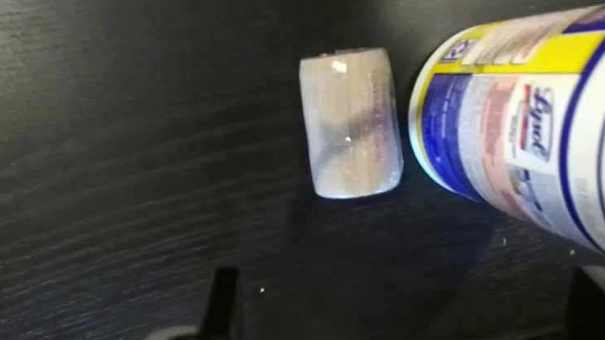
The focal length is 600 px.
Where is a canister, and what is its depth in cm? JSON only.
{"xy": [521, 115], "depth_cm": 24.9}
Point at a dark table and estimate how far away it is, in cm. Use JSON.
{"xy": [53, 140], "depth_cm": 33.3}
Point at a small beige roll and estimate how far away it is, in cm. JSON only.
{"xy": [350, 123], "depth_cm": 34.0}
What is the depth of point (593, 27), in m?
0.231
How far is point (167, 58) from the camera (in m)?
0.335
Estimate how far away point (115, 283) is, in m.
0.359
